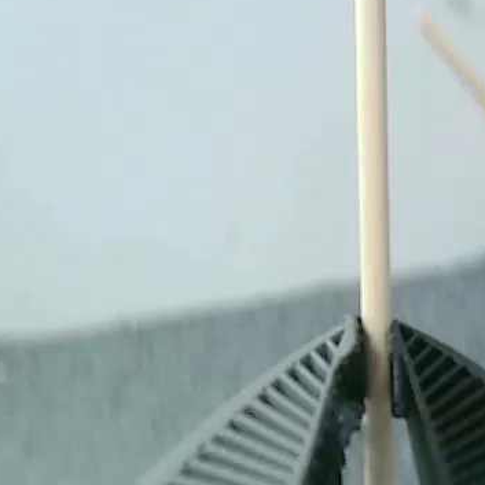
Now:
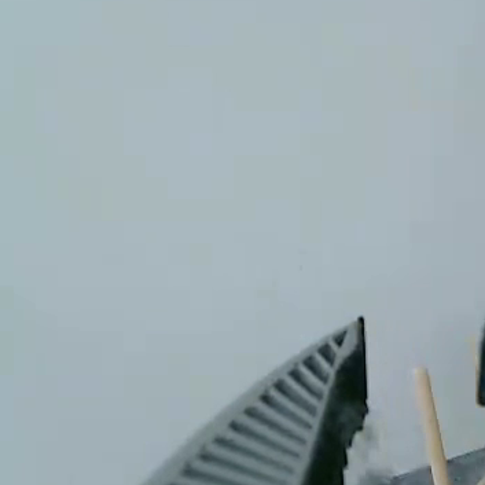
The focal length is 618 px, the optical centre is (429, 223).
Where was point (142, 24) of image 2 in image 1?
out of view
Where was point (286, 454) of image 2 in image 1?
on the gripper
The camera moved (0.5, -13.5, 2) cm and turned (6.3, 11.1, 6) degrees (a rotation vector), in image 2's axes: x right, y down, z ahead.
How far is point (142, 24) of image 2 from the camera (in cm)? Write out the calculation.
In image 1: out of view, so can't triangulate
Estimated depth ≈ 33.5 cm
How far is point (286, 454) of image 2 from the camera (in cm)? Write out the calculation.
In image 1: it moves with the camera, so can't triangulate
Estimated depth ≈ 8.7 cm
